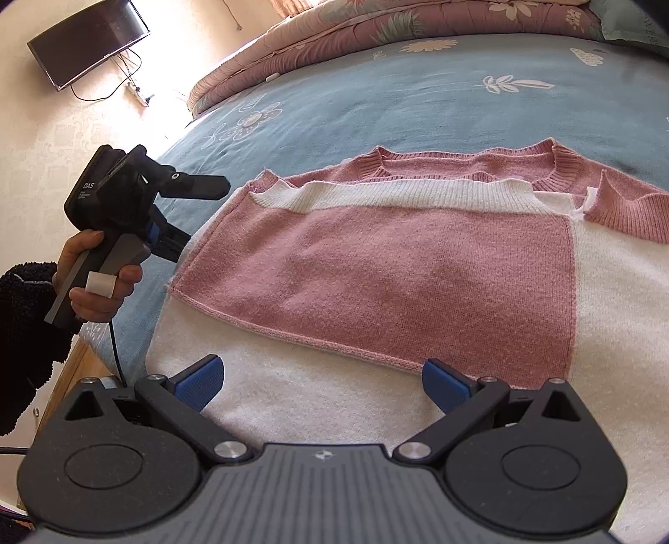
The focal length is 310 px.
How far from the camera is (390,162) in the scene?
0.967ft

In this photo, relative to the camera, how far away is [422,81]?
425mm

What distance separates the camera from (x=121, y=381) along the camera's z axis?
0.966 feet

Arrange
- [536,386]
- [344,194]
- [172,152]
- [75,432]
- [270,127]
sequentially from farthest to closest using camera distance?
1. [172,152]
2. [270,127]
3. [344,194]
4. [536,386]
5. [75,432]

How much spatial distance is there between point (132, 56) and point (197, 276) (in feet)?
6.68

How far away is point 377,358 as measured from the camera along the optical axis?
0.17m

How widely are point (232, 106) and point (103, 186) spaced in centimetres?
83.6

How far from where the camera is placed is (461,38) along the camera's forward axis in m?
0.54

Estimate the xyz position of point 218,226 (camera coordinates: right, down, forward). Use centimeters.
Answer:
(-11.1, -6.5, 31.0)

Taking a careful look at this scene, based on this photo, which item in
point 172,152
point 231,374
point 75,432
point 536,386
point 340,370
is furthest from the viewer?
point 172,152

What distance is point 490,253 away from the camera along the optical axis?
166 mm

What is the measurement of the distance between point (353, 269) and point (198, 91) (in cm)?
149.7

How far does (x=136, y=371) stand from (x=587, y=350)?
0.38 meters

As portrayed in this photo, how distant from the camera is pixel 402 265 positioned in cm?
18.7

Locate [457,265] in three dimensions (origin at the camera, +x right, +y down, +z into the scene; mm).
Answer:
(77, -13, 169)

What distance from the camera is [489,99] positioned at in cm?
31.5

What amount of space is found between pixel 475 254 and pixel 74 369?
74.63 inches

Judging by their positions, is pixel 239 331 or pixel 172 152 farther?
pixel 172 152

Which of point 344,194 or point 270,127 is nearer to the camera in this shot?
point 344,194

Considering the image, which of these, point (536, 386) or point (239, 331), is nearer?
point (536, 386)

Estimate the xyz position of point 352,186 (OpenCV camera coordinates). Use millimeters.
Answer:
(25, -90, 266)

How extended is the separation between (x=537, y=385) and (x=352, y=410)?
0.10 meters

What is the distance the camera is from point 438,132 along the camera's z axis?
31.0 cm
